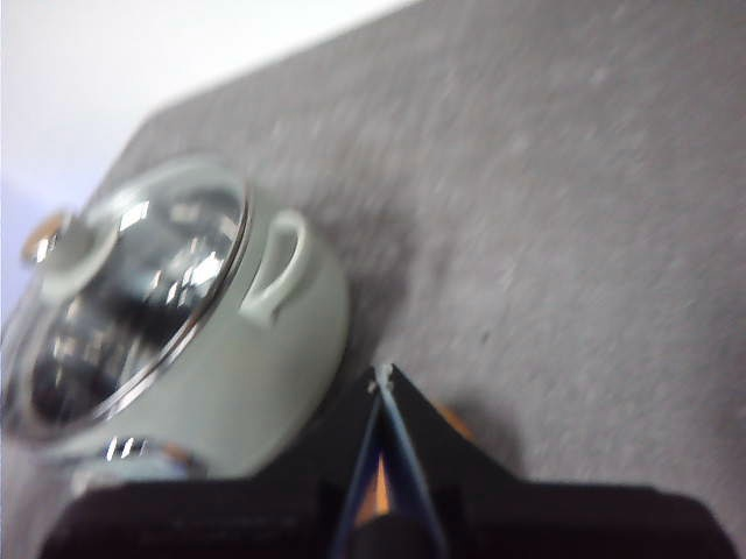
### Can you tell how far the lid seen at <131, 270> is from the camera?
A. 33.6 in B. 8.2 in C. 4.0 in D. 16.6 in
D.

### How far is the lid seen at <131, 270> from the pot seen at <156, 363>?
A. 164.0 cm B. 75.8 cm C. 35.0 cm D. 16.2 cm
D.

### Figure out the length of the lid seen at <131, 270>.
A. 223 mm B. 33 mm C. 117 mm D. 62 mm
A.

